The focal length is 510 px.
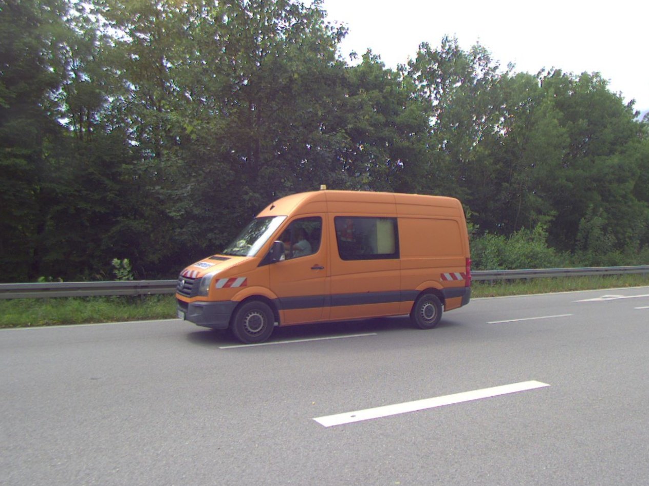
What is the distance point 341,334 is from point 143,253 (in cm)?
1269

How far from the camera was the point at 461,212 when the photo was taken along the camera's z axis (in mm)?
10569

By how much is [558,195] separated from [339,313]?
87.4 feet

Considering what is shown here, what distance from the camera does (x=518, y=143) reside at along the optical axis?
99.9 feet

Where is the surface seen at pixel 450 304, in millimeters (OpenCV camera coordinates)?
(2619, 1220, 10468)

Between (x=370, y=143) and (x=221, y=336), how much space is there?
14858 millimetres

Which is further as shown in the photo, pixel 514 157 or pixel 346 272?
pixel 514 157

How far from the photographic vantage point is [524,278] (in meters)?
19.0

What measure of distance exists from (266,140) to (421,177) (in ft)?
30.9

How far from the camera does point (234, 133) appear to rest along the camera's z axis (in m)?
13.3

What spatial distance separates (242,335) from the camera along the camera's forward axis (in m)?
8.79

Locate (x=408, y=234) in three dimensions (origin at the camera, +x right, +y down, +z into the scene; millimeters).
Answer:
(1697, -168, 10229)

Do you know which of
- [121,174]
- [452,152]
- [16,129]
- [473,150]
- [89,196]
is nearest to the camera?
[16,129]

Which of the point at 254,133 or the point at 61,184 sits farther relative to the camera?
the point at 61,184

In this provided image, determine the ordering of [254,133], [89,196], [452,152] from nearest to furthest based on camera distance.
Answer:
[254,133] → [89,196] → [452,152]

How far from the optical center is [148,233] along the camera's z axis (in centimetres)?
2187

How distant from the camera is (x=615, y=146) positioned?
96.5ft

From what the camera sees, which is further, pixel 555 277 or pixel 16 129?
pixel 555 277

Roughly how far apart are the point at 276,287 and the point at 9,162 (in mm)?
10937

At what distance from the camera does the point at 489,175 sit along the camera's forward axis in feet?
101

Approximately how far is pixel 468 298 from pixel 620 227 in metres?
26.7

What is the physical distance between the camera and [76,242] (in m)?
18.5

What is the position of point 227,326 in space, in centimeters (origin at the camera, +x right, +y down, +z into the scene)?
(-184, 153, 960)
